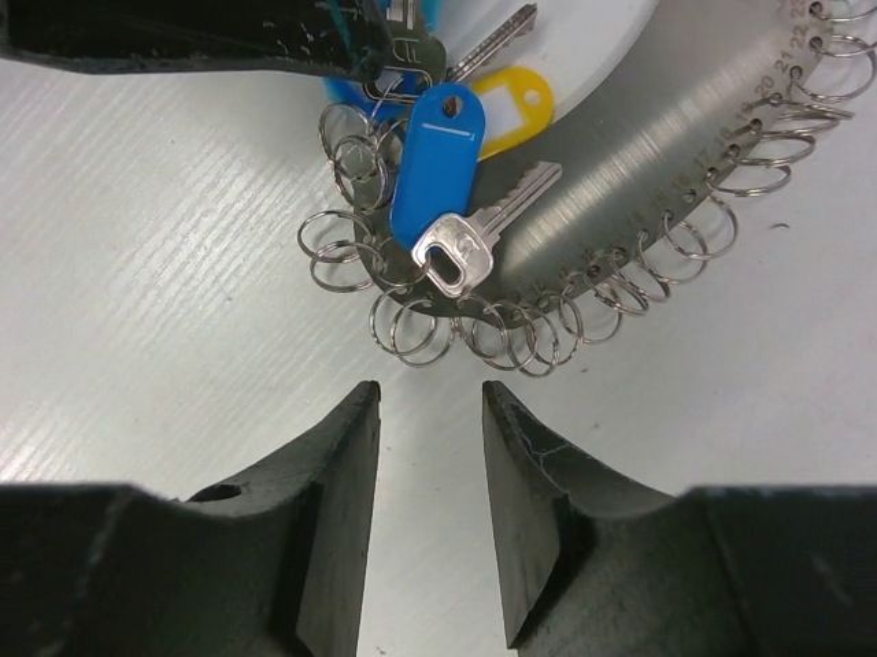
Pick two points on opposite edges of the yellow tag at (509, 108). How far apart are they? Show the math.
Real size: about 2.2 cm
Edges: (495, 74), (523, 141)
Size in pixels = sqrt((523 - 495)^2 + (141 - 74)^2) = 73 px
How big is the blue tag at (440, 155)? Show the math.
Real size: about 4.1 cm
Edges: (424, 232), (456, 84)
Size in pixels = sqrt((456 - 424)^2 + (232 - 84)^2) = 151 px
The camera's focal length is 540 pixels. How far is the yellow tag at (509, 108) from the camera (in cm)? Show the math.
Depth = focal length * real size / size in pixels = 540 * 2.2 / 73 = 16.3 cm
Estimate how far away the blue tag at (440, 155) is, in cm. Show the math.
Depth = focal length * real size / size in pixels = 540 * 4.1 / 151 = 14.7 cm
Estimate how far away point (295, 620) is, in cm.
6.6
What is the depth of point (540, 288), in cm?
17.3
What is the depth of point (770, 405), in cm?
18.4
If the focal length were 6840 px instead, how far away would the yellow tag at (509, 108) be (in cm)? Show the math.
Depth = focal length * real size / size in pixels = 6840 * 2.2 / 73 = 206.1 cm
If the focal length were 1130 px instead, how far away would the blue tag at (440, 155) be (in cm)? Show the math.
Depth = focal length * real size / size in pixels = 1130 * 4.1 / 151 = 30.7 cm
